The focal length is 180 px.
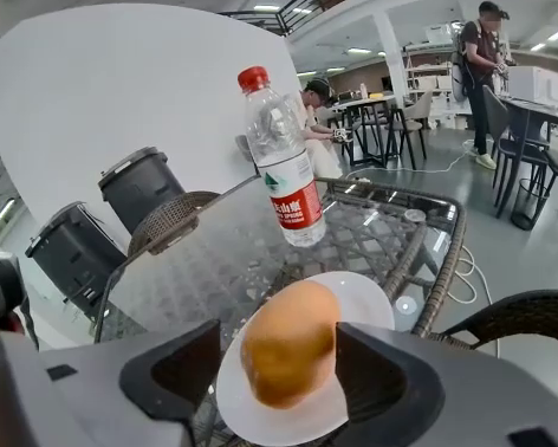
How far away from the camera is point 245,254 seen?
295 millimetres

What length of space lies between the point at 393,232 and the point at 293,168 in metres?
0.169

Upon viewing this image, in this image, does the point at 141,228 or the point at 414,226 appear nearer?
the point at 414,226

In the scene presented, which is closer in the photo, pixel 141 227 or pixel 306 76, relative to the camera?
pixel 141 227

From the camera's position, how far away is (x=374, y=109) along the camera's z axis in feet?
4.834

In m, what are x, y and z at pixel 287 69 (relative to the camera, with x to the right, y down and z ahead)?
(0.133, -2.204, 2.115)

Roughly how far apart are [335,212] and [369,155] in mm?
2238

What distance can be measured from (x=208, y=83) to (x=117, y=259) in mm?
1956

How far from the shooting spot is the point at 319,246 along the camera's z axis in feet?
0.848

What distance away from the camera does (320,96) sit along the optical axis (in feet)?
4.170

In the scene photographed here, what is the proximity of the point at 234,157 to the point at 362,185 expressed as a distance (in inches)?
77.49

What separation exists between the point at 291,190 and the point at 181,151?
1919 mm

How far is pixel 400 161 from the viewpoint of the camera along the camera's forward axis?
1.765 m

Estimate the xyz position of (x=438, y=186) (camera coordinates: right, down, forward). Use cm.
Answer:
(131.3, -32.1, 118.9)

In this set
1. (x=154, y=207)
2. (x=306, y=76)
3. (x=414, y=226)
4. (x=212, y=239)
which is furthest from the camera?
(x=306, y=76)

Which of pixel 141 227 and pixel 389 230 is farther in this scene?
pixel 141 227

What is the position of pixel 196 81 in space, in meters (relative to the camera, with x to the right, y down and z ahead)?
(-0.860, -1.524, 1.522)

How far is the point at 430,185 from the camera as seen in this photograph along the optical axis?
123.5cm

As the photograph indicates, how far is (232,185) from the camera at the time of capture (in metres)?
2.116

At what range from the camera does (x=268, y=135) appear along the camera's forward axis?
6.68 inches

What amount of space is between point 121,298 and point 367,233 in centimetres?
47.8

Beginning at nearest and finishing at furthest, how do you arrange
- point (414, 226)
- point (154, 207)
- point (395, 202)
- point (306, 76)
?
point (414, 226) < point (395, 202) < point (154, 207) < point (306, 76)

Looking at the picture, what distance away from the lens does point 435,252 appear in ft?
0.583
